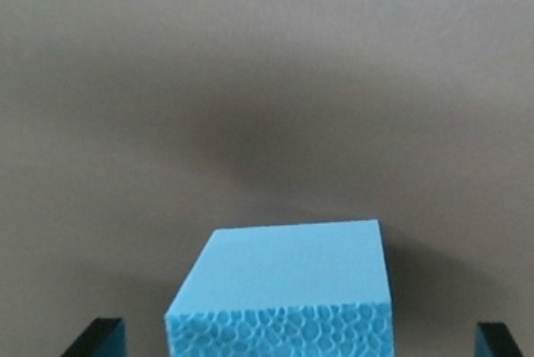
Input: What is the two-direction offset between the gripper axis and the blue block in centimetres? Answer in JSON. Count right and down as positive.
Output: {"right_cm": -0.4, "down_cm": -1.3}
